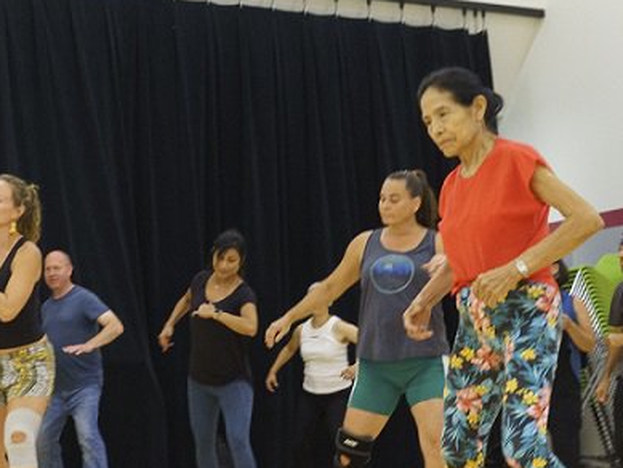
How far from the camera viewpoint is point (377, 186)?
10.5m

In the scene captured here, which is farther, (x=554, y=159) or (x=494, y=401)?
(x=554, y=159)

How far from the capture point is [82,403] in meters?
8.11

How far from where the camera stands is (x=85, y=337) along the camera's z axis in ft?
26.1

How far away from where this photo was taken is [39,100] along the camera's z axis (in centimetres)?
947

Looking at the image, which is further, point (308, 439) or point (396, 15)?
point (396, 15)

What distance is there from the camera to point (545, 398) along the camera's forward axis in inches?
131

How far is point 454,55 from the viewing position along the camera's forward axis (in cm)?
1086

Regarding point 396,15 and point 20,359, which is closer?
point 20,359

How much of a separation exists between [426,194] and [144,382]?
449 cm

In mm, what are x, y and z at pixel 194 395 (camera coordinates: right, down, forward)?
(-626, 862, 7410)

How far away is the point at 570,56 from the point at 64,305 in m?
4.81

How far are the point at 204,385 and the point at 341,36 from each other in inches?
158

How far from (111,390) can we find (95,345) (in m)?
1.98

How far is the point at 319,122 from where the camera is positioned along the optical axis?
1034cm

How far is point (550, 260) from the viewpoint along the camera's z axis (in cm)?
326

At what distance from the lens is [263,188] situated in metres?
10.1

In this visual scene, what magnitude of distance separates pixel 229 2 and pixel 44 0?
1.43m

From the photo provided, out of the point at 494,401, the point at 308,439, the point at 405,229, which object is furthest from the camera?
the point at 308,439

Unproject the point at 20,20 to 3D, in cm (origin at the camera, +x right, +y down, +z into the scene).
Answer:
(-198, -145, 943)

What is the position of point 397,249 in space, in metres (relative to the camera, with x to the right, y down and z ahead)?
(0.32, 0.06, 5.17)

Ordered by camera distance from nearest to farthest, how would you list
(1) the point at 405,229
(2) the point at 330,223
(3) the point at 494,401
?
(3) the point at 494,401 → (1) the point at 405,229 → (2) the point at 330,223

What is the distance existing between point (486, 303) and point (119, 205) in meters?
6.38
